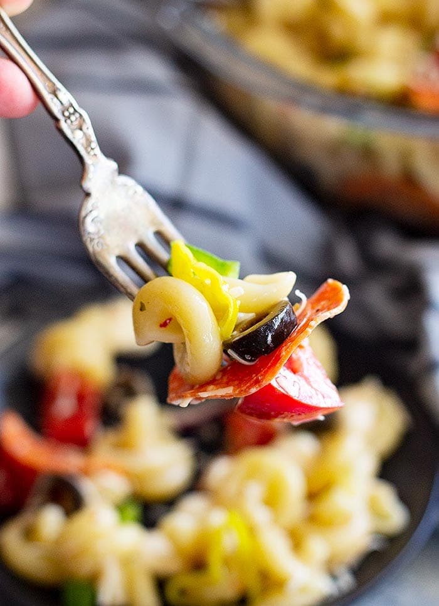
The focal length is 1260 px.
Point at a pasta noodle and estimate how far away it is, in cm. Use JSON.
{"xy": [87, 342], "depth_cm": 46.6}
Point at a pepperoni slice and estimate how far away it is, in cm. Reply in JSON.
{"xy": [266, 364], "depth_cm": 30.1}
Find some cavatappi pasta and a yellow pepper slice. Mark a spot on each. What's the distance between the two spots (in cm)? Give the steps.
Cavatappi pasta: pixel (201, 309), depth ≈ 30.2 cm
Yellow pepper slice: pixel (206, 286), depth ≈ 30.7 cm
Offset in the image plane ≈ 0.6 cm
Depth offset = 30.7 − 30.2 = 0.5 cm
Distance = √(offset in the image plane² + depth offset²) = √(0.6² + 0.5²) = 0.8 cm
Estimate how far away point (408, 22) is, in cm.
54.1
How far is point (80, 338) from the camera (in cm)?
46.6
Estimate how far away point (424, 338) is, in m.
0.480
